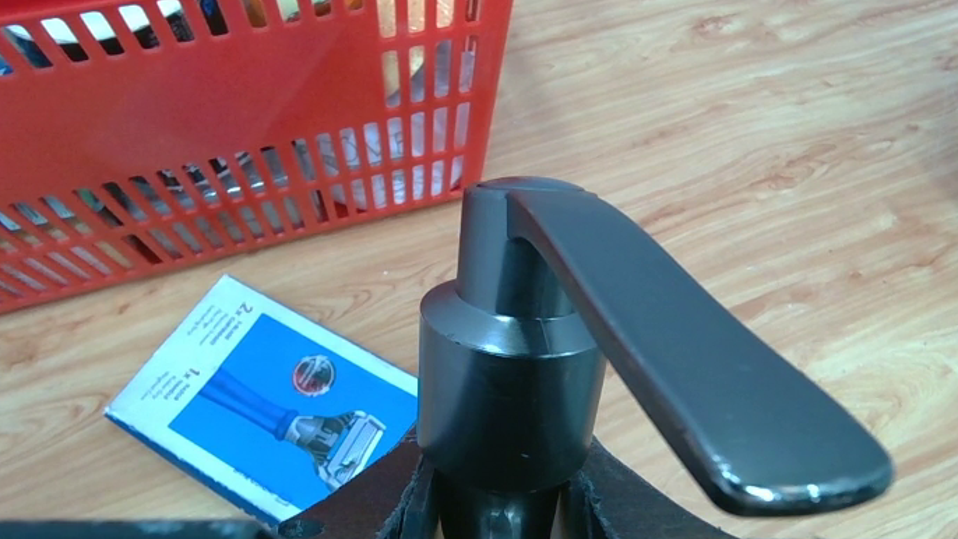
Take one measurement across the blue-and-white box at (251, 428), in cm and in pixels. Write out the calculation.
True size ≈ 11.3 cm
Edges: (211, 487), (321, 327)
Size in the image = √((321 - 211)² + (487 - 327)²) = 194 px
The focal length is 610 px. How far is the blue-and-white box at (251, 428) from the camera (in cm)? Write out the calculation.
Distance from the camera = focal length · true size / size in the image = 610 · 11.3 / 194 = 35.5 cm
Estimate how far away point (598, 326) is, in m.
0.063
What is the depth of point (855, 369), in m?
0.420
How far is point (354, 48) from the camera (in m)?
0.310
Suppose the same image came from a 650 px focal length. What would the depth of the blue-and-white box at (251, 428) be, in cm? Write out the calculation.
Distance from the camera = focal length · true size / size in the image = 650 · 11.3 / 194 = 37.9 cm
